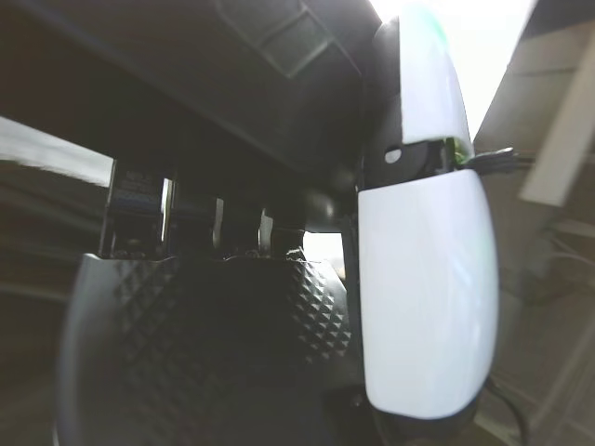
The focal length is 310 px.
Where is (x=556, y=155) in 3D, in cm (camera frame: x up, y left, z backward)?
(44.8, -125.0, -151.3)

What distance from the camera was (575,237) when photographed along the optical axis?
159.4 centimetres

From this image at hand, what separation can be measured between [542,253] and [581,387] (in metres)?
0.761

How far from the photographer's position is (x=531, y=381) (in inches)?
67.20

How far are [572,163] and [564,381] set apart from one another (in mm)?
1175

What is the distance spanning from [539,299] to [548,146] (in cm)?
84.8

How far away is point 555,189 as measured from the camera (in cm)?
152.1

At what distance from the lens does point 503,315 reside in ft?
5.994

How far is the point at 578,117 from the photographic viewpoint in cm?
145.1

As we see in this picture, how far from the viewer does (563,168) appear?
1487 mm

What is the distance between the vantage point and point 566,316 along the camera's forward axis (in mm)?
1682

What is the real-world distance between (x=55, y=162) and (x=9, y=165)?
4.2cm

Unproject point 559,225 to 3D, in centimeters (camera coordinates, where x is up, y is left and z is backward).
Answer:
(10.6, -135.7, -162.9)

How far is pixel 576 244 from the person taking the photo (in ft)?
5.242

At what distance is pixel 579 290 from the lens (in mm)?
1654

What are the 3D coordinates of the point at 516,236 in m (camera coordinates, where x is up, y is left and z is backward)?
(0.050, -1.219, -1.781)
